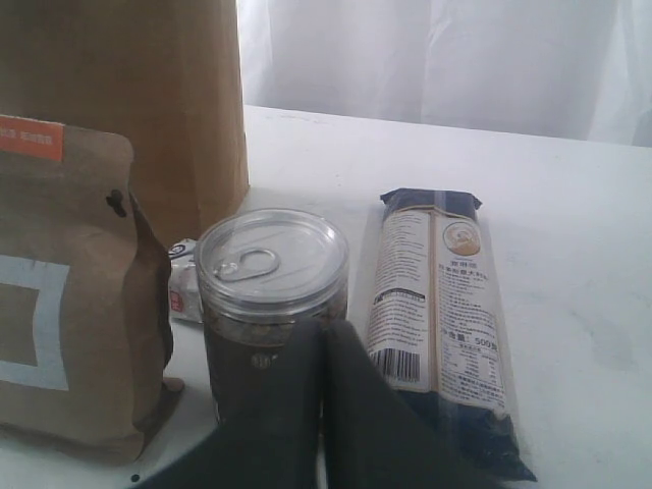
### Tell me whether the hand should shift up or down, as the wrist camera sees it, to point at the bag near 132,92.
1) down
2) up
2)

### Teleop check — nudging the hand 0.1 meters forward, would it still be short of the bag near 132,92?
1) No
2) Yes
2)

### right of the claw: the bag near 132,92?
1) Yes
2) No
2)

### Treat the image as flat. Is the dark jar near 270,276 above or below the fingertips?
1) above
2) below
1)

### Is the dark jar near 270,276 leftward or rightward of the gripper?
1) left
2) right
1)

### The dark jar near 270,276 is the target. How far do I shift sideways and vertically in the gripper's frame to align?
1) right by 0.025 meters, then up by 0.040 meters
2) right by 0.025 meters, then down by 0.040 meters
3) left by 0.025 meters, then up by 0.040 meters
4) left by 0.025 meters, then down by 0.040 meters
4)

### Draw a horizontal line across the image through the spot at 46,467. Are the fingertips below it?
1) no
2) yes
1)

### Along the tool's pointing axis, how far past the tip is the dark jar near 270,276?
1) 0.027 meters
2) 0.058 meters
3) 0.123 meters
3)

